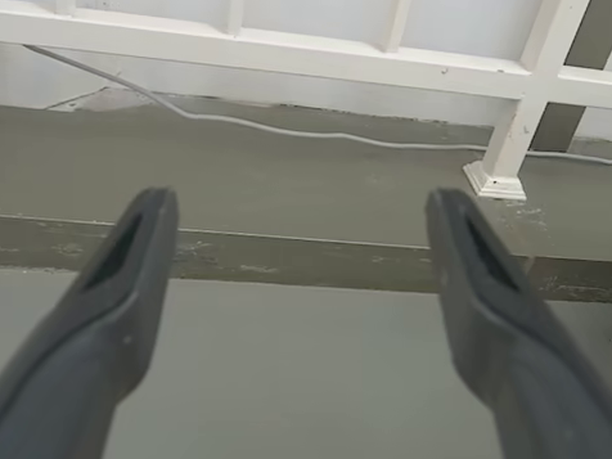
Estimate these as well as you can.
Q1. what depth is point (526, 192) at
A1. Approx. 0.902 metres

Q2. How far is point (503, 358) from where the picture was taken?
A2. Approx. 0.080 metres

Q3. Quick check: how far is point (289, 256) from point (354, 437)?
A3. Approx. 0.215 metres

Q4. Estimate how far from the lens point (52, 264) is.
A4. Approx. 0.716 metres

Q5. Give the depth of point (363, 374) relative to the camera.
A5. Approx. 0.690 metres

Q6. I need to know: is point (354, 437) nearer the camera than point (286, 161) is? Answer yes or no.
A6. Yes

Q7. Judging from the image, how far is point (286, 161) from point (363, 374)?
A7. Approx. 0.312 metres

